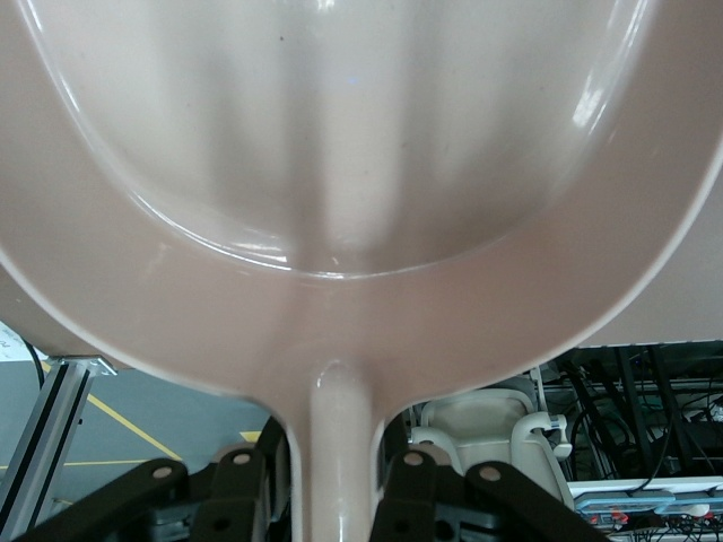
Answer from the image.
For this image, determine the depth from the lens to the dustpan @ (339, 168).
16.0 cm.
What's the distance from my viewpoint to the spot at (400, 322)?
15.9 cm.
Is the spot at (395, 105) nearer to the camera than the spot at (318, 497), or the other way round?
The spot at (318, 497).
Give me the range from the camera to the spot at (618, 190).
13.7 cm.
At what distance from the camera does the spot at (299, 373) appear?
14.5 cm.
